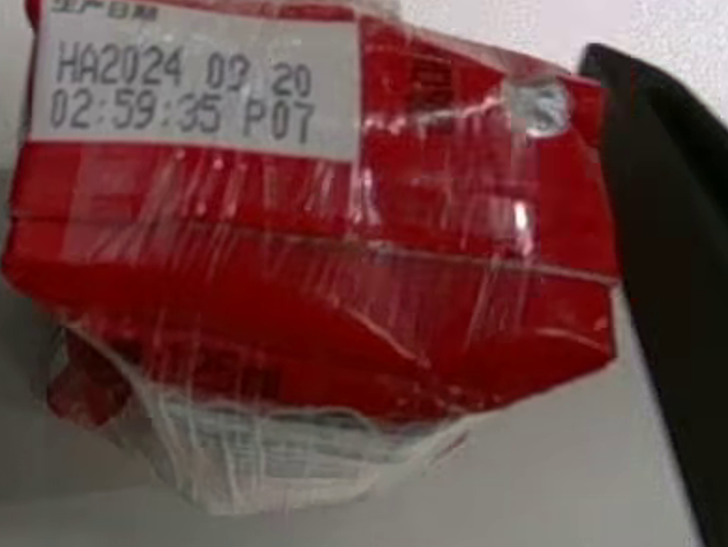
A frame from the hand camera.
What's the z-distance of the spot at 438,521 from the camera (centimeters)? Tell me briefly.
Roughly 17.6 cm.
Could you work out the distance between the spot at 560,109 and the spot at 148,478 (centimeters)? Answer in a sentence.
I'd say 8.1 cm.
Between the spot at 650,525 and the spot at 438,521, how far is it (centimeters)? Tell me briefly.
Roughly 3.0 cm in a straight line.
